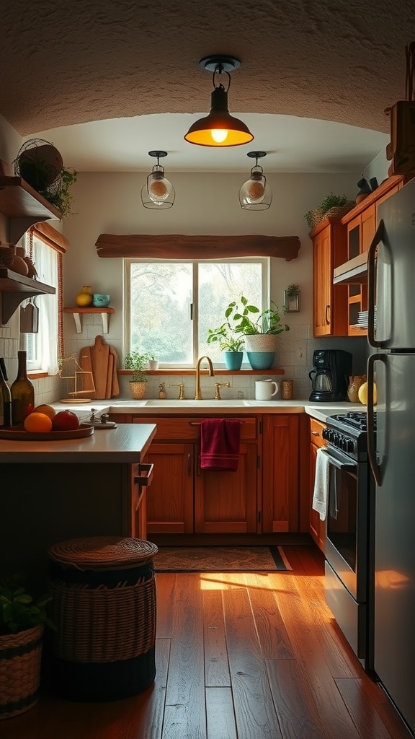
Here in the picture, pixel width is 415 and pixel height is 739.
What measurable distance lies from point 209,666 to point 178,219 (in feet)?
11.6

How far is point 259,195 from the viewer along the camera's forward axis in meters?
4.79

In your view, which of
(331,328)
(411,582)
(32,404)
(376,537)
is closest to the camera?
(411,582)

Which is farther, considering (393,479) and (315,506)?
(315,506)

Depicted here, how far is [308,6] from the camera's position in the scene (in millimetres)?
2379

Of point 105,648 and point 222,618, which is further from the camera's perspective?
point 222,618

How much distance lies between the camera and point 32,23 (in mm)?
2438

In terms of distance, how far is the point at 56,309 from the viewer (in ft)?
17.4

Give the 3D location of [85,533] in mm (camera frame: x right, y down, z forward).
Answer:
(-464, 623, 2764)

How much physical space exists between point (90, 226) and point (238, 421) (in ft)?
6.36

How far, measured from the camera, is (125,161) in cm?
522

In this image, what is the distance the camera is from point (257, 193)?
15.7 ft

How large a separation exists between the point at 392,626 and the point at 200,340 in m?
3.38

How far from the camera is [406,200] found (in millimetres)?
2295

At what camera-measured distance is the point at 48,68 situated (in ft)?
9.33

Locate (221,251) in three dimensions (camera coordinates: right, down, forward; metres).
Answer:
(0.11, -0.89, 5.51)

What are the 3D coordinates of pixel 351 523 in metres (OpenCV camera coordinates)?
(0.60, 0.64, 3.02)

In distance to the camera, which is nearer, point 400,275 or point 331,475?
point 400,275

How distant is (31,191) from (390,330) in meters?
1.52

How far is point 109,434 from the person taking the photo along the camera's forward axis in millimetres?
3090

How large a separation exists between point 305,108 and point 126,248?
235cm

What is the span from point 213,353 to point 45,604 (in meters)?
3.31

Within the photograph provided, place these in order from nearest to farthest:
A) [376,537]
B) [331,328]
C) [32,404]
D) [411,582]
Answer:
[411,582] < [376,537] < [32,404] < [331,328]
